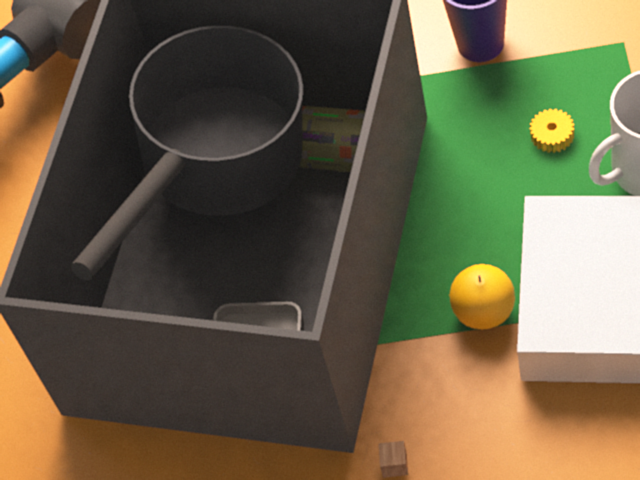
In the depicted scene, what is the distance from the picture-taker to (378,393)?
1.713m

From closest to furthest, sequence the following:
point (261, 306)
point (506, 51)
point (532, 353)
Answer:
point (532, 353)
point (261, 306)
point (506, 51)

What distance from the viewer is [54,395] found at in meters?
1.714

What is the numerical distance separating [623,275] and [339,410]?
305 millimetres

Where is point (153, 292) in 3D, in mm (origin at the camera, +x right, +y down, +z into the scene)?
(-172, 54, 1811)

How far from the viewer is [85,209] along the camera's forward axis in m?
1.741

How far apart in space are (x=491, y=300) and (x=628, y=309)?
13.0 centimetres

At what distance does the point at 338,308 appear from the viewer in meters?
1.558

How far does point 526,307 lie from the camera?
1672mm

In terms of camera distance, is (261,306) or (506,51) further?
(506,51)

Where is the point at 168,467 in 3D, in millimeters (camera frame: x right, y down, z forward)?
(-147, 221, 1704)

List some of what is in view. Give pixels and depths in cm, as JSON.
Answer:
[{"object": "pot", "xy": [209, 117], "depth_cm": 182.2}, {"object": "gear", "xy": [552, 130], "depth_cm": 184.8}]

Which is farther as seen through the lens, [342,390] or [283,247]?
[283,247]

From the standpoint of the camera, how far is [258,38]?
5.799 ft

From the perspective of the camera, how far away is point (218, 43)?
5.869 feet

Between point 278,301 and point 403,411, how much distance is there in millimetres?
181

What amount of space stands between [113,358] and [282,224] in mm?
293

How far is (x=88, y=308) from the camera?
61.07 inches
